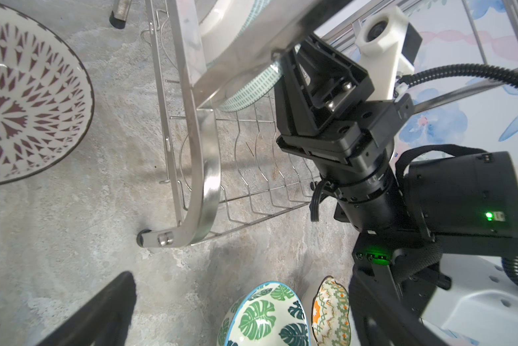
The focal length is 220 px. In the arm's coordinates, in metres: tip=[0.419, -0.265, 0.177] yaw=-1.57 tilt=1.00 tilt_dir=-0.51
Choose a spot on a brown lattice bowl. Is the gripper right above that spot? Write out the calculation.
Brown lattice bowl: pixel (1, 89)
Where the gripper would land: (138, 263)
Error right in the image ≈ -0.124 m
Error up in the image ≈ 0.120 m
Image right, in the arm's axes = (cos(yaw), sin(yaw)) = (cos(-1.57), sin(-1.57)) = (0.001, -1.000)
Image up, in the arm's axes = (-sin(yaw), cos(yaw)) = (1.000, 0.001)
Move = error right × image right + error up × image up = -0.124 × (0.001, -1.000) + 0.120 × (1.000, 0.001) = (0.120, 0.124) m
New position = tip + move = (0.419, -0.265) + (0.120, 0.124) = (0.539, -0.141) m
Length of the move = √(0.120² + 0.124²) = 0.173 m
Lined up (within 0.02 m)? 0.173 ≥ 0.02, so no
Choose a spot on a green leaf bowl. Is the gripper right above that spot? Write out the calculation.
Green leaf bowl: pixel (265, 319)
Where the gripper would land: (138, 263)
Error right in the image ≈ 0.157 m
Error up in the image ≈ -0.066 m
Image right, in the arm's axes = (cos(yaw), sin(yaw)) = (cos(-1.57), sin(-1.57)) = (0.001, -1.000)
Image up, in the arm's axes = (-sin(yaw), cos(yaw)) = (1.000, 0.001)
Move = error right × image right + error up × image up = 0.157 × (0.001, -1.000) + (-0.066) × (1.000, 0.001) = (-0.066, -0.157) m
New position = tip + move = (0.419, -0.265) + (-0.066, -0.157) = (0.353, -0.422) m
Length of the move = √((-0.066)² + (-0.157)²) = 0.170 m
Lined up (within 0.02 m)? 0.170 ≥ 0.02, so no
